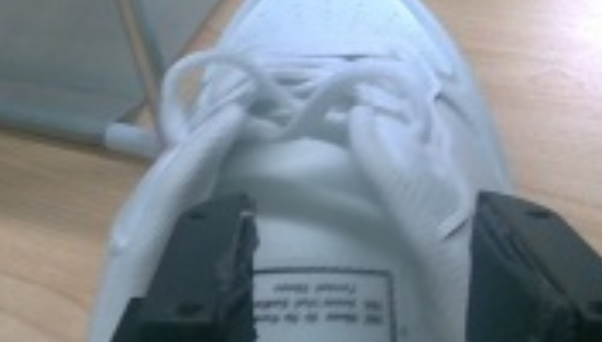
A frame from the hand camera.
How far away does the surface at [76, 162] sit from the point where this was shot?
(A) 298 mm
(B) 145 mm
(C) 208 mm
A
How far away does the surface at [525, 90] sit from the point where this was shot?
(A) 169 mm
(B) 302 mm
B
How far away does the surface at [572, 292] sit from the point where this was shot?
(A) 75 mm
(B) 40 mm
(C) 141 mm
A
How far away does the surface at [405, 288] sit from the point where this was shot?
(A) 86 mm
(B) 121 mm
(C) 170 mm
C
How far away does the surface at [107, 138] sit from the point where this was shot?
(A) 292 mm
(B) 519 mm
A
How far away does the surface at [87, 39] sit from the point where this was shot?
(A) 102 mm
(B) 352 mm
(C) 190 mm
B
